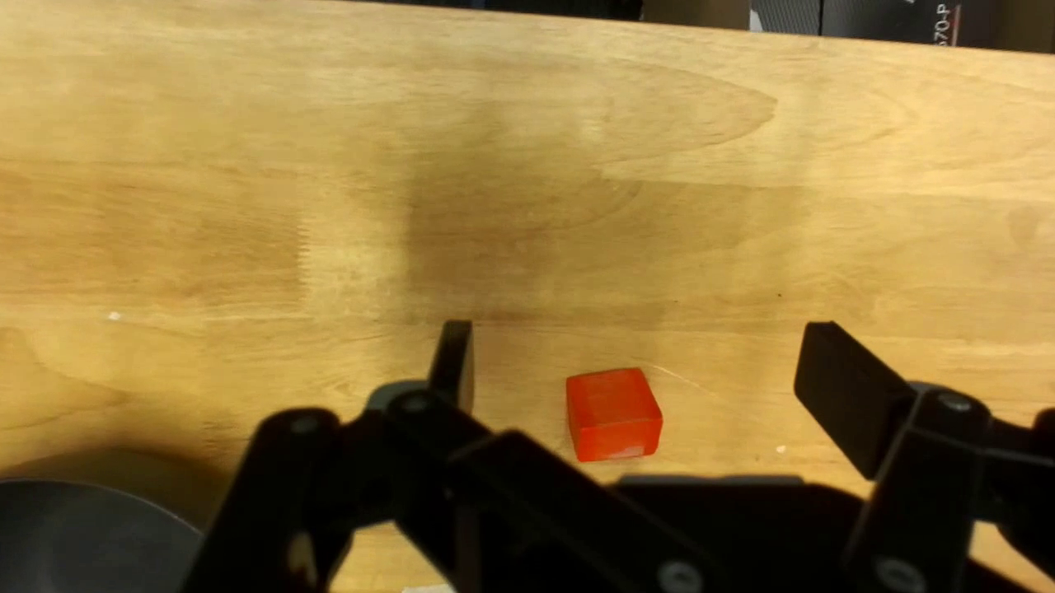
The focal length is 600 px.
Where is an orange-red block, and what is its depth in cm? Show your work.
Pixel: (613, 413)
Endpoints: (567, 419), (659, 409)
Size in pixels = sqrt((659 - 567)^2 + (419 - 409)^2) = 93 px
Physical size ≈ 4.3 cm
Depth = focal length * physical size / size in pixels = 600 * 4.3 / 93 = 27.7 cm
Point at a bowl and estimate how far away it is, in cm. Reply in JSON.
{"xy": [90, 534], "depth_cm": 30.2}
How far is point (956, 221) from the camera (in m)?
0.317
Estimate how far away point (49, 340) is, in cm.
28.7
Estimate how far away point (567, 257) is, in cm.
30.0
